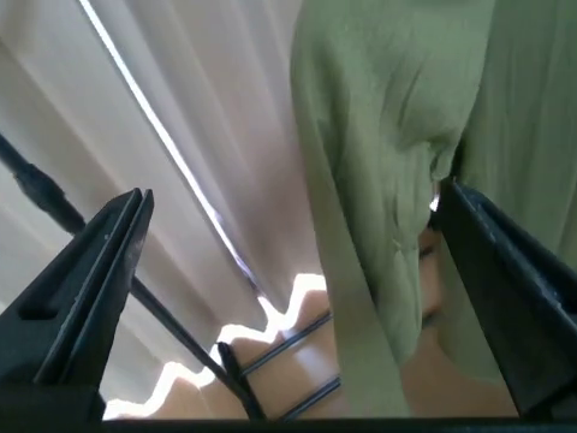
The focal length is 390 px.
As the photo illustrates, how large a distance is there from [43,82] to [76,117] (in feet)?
0.21

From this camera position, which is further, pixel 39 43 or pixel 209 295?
pixel 209 295

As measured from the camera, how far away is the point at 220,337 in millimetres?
1148

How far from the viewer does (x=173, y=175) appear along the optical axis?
0.68 meters

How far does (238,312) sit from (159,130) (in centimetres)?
61.5

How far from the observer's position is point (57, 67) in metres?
0.52

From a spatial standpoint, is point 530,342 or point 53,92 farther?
point 53,92

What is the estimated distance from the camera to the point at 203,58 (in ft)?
2.04

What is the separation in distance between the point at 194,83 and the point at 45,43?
0.21 meters

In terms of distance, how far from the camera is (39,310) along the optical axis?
9.3 cm

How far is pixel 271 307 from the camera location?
1.06m

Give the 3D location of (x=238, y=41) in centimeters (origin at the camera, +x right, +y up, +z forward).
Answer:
(-7.9, 27.7, 61.1)

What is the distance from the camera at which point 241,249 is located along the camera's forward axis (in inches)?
34.24

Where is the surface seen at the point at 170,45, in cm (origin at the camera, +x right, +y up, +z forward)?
(-17.5, 25.4, 56.5)

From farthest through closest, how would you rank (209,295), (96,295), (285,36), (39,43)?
(209,295)
(285,36)
(39,43)
(96,295)

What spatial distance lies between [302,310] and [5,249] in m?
0.77

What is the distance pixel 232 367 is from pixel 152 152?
68.6 cm

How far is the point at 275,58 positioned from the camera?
65.5cm

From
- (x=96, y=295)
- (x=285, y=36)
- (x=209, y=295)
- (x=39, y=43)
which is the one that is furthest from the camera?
(x=209, y=295)

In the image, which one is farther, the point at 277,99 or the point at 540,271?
the point at 277,99

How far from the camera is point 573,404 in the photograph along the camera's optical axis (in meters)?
0.10

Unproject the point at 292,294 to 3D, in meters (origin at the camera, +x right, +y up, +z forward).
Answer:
(0.012, -0.224, 1.136)

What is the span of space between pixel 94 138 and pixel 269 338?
732 millimetres
